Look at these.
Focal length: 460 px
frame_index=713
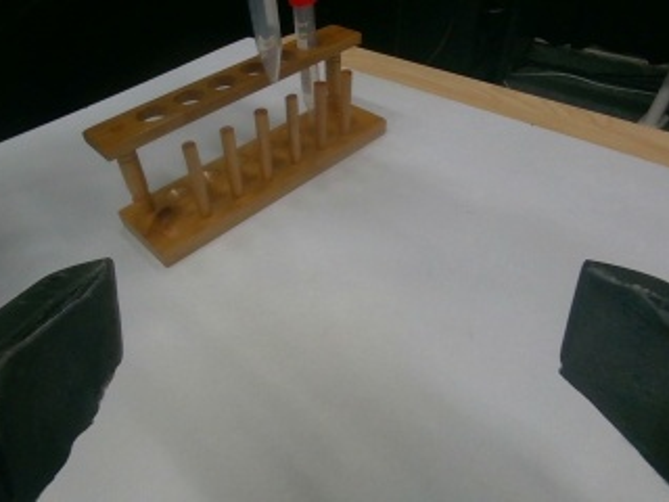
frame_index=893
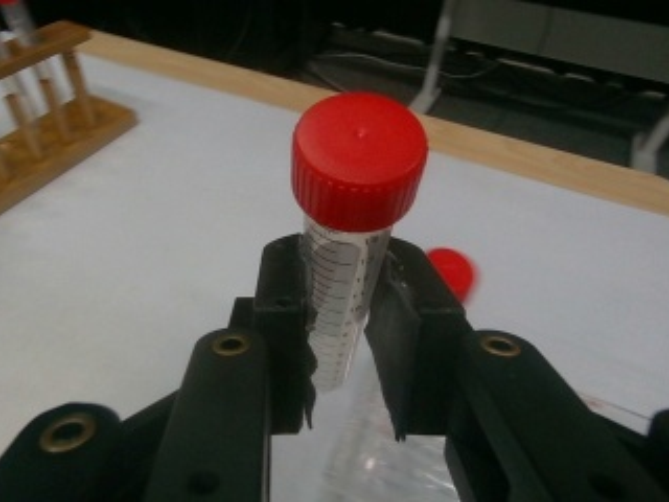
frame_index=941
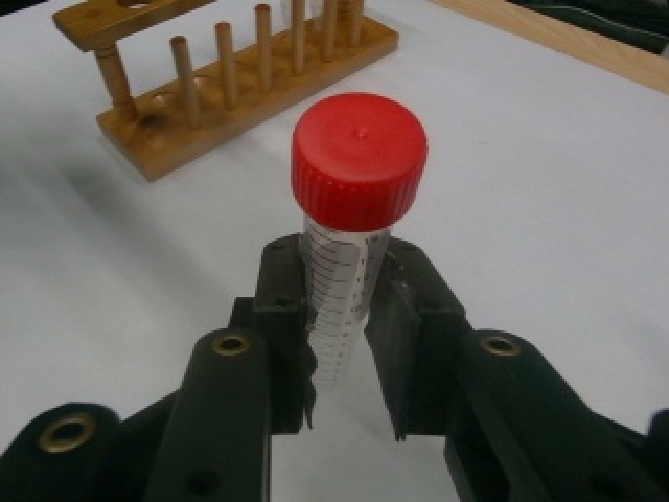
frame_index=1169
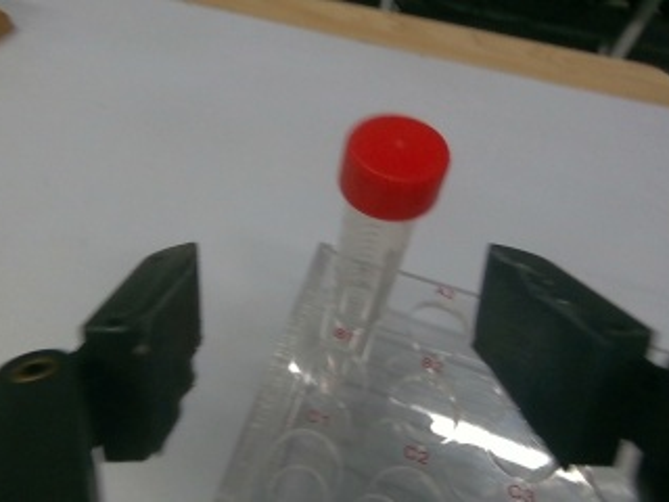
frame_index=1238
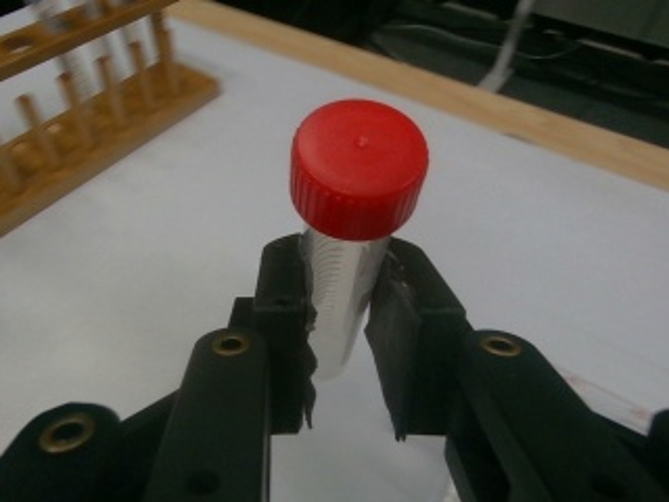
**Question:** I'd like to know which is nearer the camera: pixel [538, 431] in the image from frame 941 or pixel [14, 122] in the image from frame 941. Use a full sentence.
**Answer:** Of pixel [538, 431] in the image from frame 941 and pixel [14, 122] in the image from frame 941, the camera is closer to pixel [538, 431] in the image from frame 941.

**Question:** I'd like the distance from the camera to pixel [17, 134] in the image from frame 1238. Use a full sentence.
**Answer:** The estimated depth of pixel [17, 134] in the image from frame 1238 from the camera is 0.354 m.

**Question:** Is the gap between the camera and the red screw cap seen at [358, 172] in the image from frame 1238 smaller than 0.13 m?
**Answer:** Yes.

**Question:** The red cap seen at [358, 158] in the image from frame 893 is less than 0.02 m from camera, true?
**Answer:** No.

